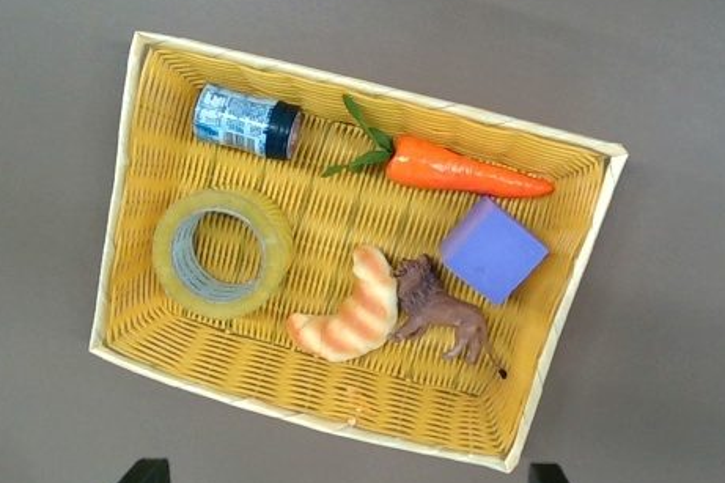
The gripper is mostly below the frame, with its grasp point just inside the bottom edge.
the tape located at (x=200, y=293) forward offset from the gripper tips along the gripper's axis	369 millimetres.
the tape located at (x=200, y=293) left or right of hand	Left.
